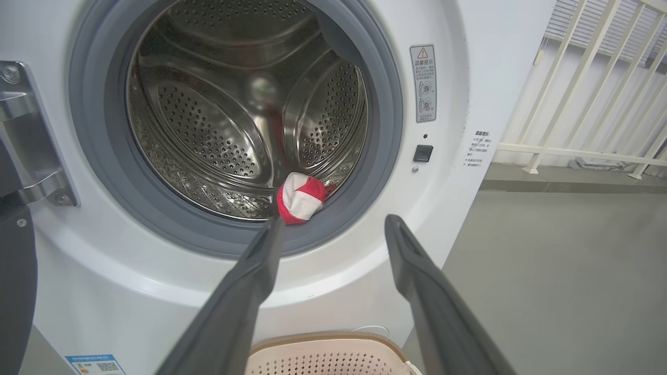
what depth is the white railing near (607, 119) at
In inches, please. 53.5
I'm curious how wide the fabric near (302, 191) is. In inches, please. 2.8
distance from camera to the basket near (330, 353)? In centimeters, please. 43.7
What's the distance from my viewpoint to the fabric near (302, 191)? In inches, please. 15.3
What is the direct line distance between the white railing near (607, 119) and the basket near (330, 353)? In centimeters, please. 196.9
